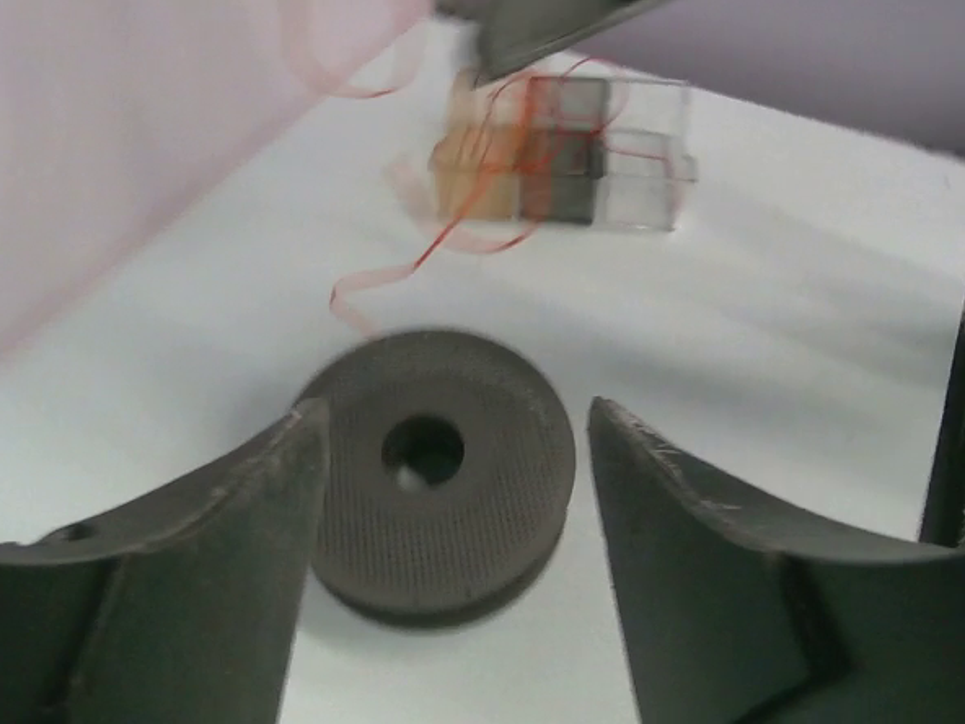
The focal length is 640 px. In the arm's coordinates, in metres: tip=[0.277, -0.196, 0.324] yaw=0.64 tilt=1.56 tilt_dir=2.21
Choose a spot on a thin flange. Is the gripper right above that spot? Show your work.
Thin flange: pixel (444, 410)
Going straight down, the gripper lands at: (525, 680)
Offset right in the image ≈ -0.042 m
Offset up in the image ≈ 0.156 m
Image right, in the arm's axes = (cos(yaw), sin(yaw)) = (cos(0.64), sin(0.64)) = (0.802, 0.597)
Image up, in the arm's axes = (-sin(yaw), cos(yaw)) = (-0.597, 0.802)
Move = offset right × image right + offset up × image up = -0.042 × (0.802, 0.597) + 0.156 × (-0.597, 0.802) = (-0.127, 0.100) m
Target = tip + move = (0.277, -0.196) + (-0.127, 0.100) = (0.150, -0.096) m
Distance to move = √((-0.127)² + 0.100²) = 0.162 m
Lined up (within 0.02 m)? 0.162 ≥ 0.02, so no
